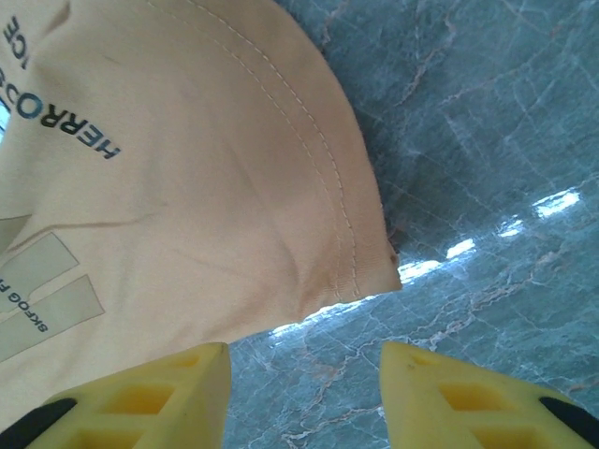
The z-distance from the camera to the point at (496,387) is 6.7 centimetres.
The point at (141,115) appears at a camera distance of 11.2 centimetres.
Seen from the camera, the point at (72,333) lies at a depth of 15.9 centimetres.
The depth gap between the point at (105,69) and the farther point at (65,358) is 5.9 centimetres.
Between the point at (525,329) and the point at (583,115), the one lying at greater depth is the point at (525,329).
